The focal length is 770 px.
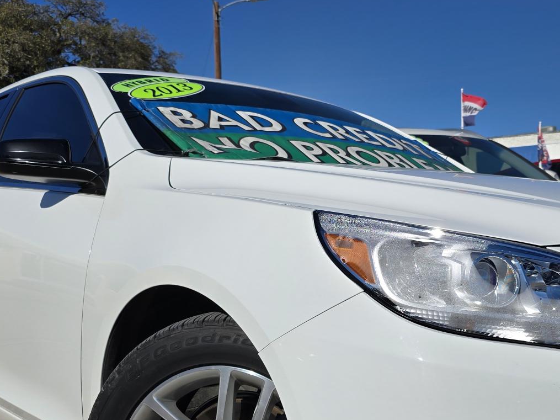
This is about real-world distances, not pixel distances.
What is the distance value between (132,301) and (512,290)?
3.26ft

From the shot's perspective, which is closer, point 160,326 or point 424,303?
point 424,303

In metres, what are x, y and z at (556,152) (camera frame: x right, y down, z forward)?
(11.25, -2.36, 30.54)

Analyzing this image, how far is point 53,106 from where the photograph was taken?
9.64 feet

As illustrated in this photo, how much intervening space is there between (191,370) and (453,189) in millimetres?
744

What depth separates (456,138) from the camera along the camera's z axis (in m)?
6.17

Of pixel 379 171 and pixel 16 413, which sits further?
pixel 16 413

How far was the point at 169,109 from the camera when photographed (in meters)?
2.62

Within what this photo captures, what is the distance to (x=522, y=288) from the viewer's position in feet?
4.76

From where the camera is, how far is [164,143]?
2.38m

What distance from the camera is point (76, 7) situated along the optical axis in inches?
1258

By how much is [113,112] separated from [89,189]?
309 millimetres

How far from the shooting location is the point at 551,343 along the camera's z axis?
140 centimetres

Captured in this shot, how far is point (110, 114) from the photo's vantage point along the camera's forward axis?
99.3 inches

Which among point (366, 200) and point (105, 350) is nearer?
point (366, 200)

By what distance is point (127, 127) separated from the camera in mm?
2432

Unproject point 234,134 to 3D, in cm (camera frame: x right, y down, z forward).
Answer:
(-14, -24, 256)

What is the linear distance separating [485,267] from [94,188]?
126 centimetres

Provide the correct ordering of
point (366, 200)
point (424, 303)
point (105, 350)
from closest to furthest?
point (424, 303), point (366, 200), point (105, 350)

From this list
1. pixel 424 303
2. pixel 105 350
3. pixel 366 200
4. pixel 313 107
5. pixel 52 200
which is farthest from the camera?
pixel 313 107

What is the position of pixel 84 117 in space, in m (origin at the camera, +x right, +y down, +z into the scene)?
(-0.64, -0.30, 2.67)

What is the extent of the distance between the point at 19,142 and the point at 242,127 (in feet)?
2.26

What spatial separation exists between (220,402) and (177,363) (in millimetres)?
135
